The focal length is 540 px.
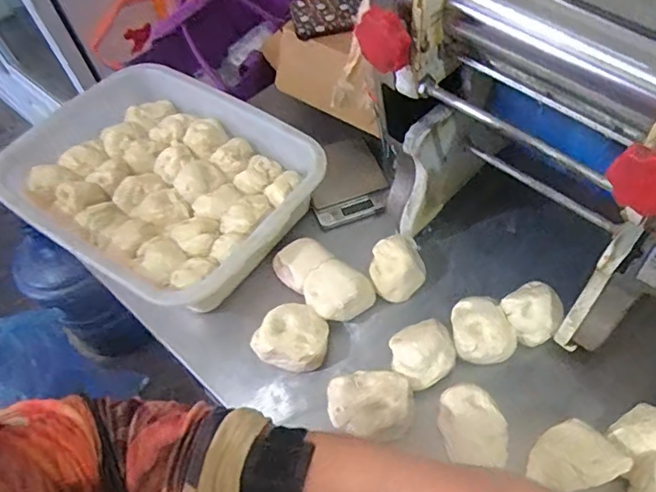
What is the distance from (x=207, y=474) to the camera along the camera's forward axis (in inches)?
12.23

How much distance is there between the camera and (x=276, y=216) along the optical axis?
613mm

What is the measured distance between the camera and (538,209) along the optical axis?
67.7 centimetres

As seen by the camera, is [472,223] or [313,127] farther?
[313,127]

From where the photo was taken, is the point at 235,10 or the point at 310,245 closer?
the point at 310,245

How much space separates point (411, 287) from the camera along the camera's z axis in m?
0.60

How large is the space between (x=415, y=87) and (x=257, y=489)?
33.1 centimetres

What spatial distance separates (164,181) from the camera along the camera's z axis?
693 millimetres

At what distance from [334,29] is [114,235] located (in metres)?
0.42

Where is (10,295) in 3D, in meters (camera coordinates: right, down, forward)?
(-0.945, 0.152, 1.748)

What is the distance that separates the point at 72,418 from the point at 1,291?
1.65m

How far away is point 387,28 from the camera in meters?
0.38

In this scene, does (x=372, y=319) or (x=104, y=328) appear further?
(x=104, y=328)

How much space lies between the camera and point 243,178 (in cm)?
68.2

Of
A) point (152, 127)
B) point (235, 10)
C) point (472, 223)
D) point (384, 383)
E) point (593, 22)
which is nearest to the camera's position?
point (593, 22)

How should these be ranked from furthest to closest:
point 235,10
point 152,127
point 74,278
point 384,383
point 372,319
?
point 74,278 > point 235,10 > point 152,127 > point 372,319 > point 384,383

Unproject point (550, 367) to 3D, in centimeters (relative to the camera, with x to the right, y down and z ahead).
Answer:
(24.9, 13.6, 56.8)

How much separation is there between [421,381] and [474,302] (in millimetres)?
104

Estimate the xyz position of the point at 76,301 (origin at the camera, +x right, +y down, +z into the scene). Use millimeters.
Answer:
(-538, 124, 1240)

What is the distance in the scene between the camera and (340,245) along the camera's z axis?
0.69m

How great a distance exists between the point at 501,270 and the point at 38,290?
3.410ft

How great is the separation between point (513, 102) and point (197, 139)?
1.277 feet

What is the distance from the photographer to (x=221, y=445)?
0.32 m
